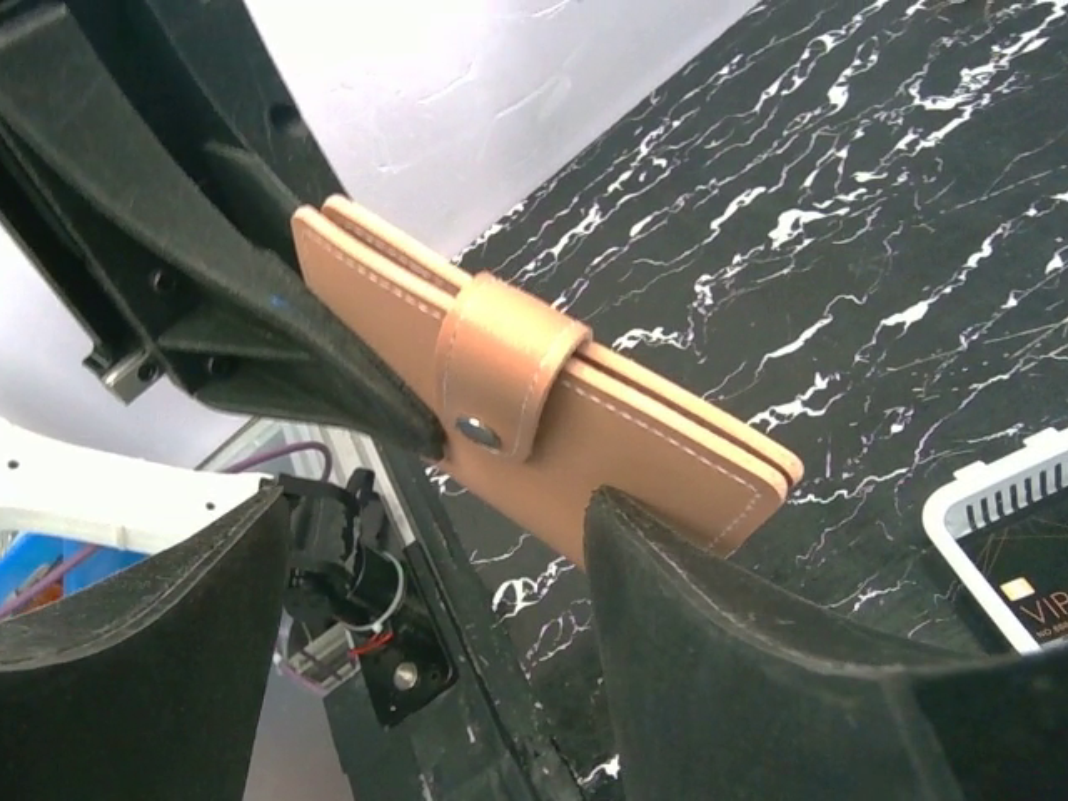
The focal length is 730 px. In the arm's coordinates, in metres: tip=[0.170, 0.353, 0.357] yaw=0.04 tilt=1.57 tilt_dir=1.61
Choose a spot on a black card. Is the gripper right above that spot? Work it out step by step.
Black card: at (1060, 558)
Spot straight below the gripper: (788, 799)
Error right in the picture ≈ 0.158 m
Error up in the picture ≈ 0.082 m
Picture right, in the arm's axes = (cos(yaw), sin(yaw)) = (cos(0.04), sin(0.04)) = (0.999, 0.040)
Picture up, in the arm's axes = (-sin(yaw), cos(yaw)) = (-0.040, 0.999)
Move = error right × picture right + error up × picture up = 0.158 × (0.999, 0.040) + 0.082 × (-0.040, 0.999) = (0.155, 0.088) m
New position = tip + move = (0.170, 0.353) + (0.155, 0.088) = (0.325, 0.441) m
Distance to move = √(0.155² + 0.088²) = 0.178 m
Lined up (within 0.02 m)? 0.178 ≥ 0.02, so no
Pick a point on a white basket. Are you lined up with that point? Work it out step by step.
White basket: at (1060, 458)
Spot straight below the gripper: (788, 799)
Error right in the picture ≈ 0.178 m
Error up in the picture ≈ 0.123 m
Picture right, in the arm's axes = (cos(yaw), sin(yaw)) = (cos(0.04), sin(0.04)) = (0.999, 0.040)
Picture up, in the arm's axes = (-sin(yaw), cos(yaw)) = (-0.040, 0.999)
Move = error right × picture right + error up × picture up = 0.178 × (0.999, 0.040) + 0.123 × (-0.040, 0.999) = (0.173, 0.130) m
New position = tip + move = (0.170, 0.353) + (0.173, 0.130) = (0.343, 0.483) m
Distance to move = √(0.173² + 0.130²) = 0.216 m
Lined up (within 0.02 m)? 0.216 ≥ 0.02, so no
